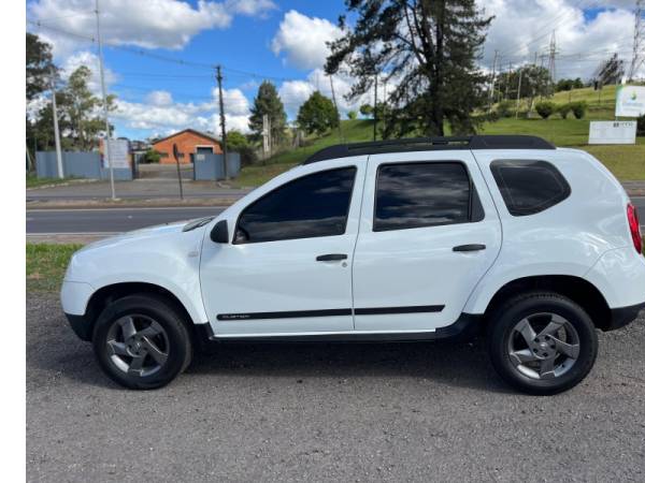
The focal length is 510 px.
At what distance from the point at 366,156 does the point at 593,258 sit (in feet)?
5.65

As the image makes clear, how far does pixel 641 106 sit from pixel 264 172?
102ft

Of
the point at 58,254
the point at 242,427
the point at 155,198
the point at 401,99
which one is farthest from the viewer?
the point at 401,99

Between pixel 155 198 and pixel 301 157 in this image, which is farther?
pixel 301 157

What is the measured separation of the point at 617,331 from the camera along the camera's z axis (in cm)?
454

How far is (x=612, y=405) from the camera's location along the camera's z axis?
329cm

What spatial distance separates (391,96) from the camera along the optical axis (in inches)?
1204

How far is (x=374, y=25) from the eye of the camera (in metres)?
28.9

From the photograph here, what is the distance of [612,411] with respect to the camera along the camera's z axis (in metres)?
3.22

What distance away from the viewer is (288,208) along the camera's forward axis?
12.1ft

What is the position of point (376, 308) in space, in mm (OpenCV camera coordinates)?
(380, 470, 3536)

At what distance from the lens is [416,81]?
2968 centimetres

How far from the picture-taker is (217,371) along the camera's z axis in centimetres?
411

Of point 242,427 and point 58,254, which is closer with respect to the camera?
point 242,427

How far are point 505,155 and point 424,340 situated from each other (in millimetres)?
1445

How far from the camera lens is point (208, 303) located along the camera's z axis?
3.70 metres

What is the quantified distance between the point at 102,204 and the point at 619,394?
22.3 meters

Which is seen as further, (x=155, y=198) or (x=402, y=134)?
(x=402, y=134)

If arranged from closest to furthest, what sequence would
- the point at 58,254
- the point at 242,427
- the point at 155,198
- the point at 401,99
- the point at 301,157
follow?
1. the point at 242,427
2. the point at 58,254
3. the point at 155,198
4. the point at 401,99
5. the point at 301,157

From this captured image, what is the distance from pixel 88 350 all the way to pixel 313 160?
109 inches

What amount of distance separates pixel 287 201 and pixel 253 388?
4.63 ft

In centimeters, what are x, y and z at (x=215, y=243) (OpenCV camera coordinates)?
(-76, 1, 366)

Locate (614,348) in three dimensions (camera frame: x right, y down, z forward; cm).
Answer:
(247, 91, 418)
